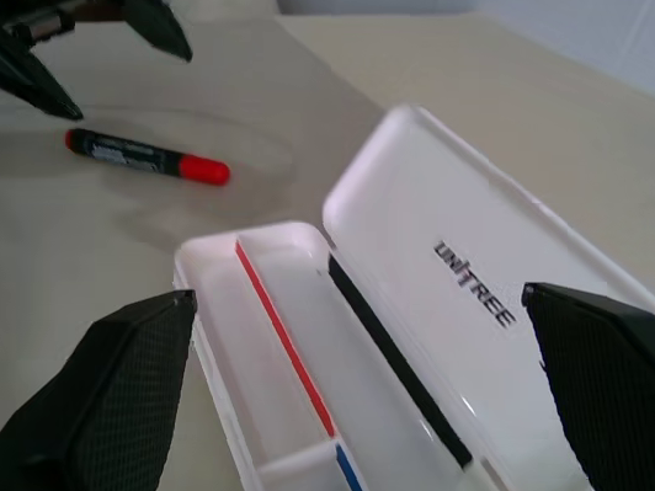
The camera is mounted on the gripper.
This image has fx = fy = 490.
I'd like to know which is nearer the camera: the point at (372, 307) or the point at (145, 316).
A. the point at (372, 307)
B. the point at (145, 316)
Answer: B. the point at (145, 316)
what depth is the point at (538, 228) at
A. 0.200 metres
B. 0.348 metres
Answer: A. 0.200 metres
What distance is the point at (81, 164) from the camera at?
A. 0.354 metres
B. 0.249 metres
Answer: A. 0.354 metres
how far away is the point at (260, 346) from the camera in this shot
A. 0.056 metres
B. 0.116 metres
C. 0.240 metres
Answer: C. 0.240 metres
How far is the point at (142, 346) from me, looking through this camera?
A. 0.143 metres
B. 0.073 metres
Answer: B. 0.073 metres
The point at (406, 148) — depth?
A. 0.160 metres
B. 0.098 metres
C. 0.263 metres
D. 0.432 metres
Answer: C. 0.263 metres
